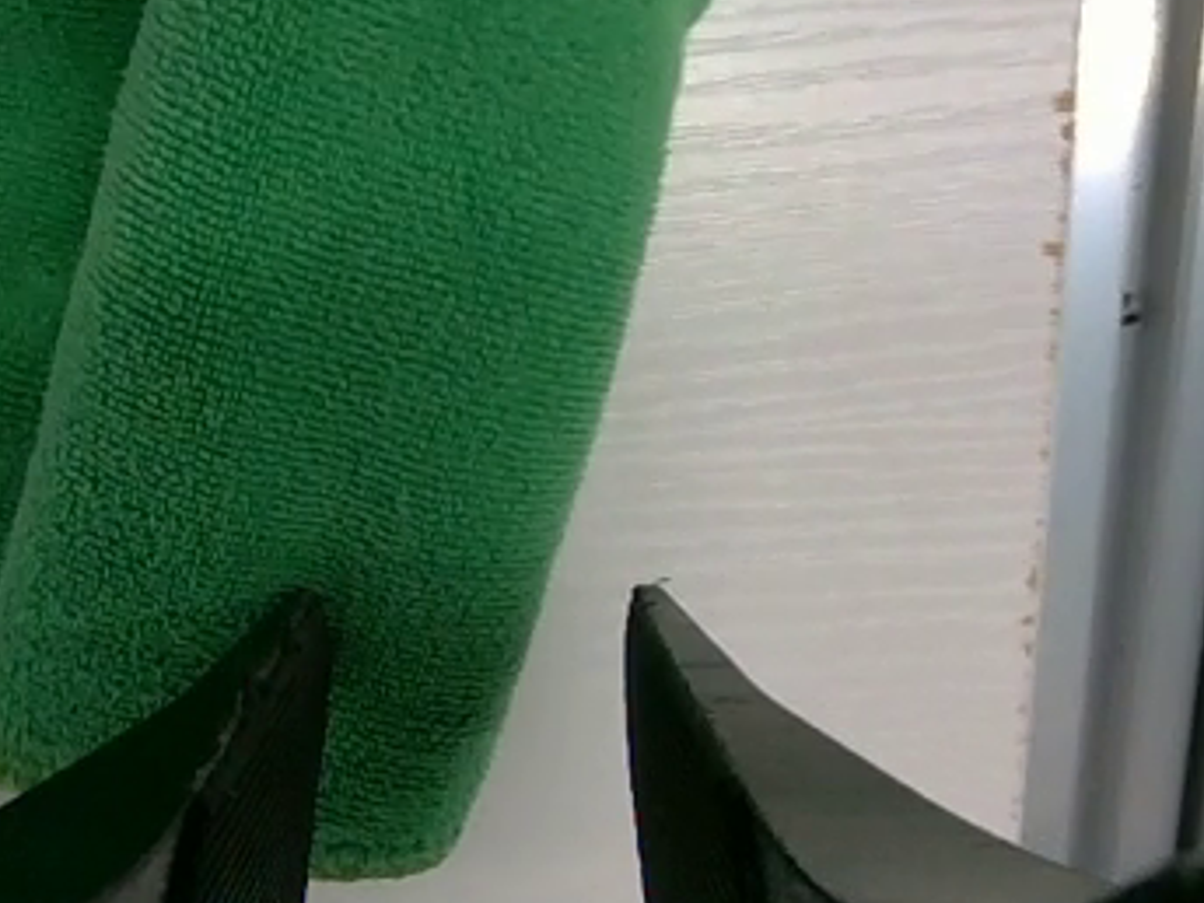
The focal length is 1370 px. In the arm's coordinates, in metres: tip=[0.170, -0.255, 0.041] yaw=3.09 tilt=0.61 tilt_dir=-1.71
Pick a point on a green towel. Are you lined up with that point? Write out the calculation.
Green towel: at (12, 99)
Going straight down, the gripper lands at: (467, 594)
Gap right in the image ~ -0.050 m
Gap up in the image ~ 0.055 m
Image right, in the arm's axes = (cos(yaw), sin(yaw)) = (cos(3.09), sin(3.09)) = (-0.999, 0.052)
Image up, in the arm's axes = (-sin(yaw), cos(yaw)) = (-0.052, -0.999)
Move = gap right * image right + gap up * image up = -0.050 * (-0.999, 0.052) + 0.055 * (-0.052, -0.999) = (0.047, -0.058) m
Target = tip + move = (0.170, -0.255) + (0.047, -0.058) = (0.217, -0.313) m
Length of the move = sqrt(0.047**2 + (-0.058)**2) = 0.075 m
Lined up (within 0.02 m)? 0.075 >= 0.02, so no
